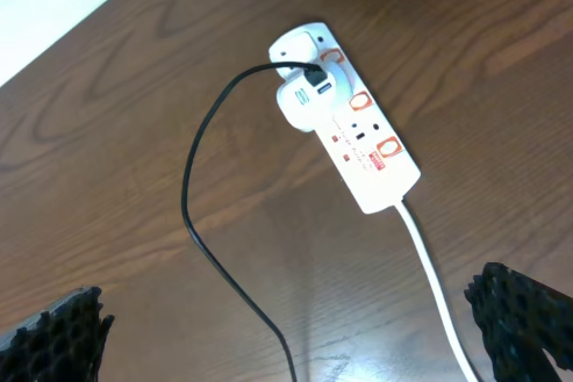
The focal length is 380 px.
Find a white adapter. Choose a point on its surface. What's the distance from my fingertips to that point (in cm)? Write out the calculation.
Where the fingertips would meet: at (272, 309), depth ≈ 9.5 cm
White adapter: at (331, 108), depth ≈ 35.4 cm
Forward = object depth − fingertip depth = 35.4 − 9.5 = 25.9 cm
Right of the fingertips ≈ 5.5 cm
Down from the fingertips ≈ -9.4 cm
Total distance = √(forward² + right² + down²) = √(25.9² + 5.5² + (-9.4)²) = 28.1 cm
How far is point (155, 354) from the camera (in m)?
0.444
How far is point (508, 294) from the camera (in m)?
0.079
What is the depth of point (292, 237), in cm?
40.3
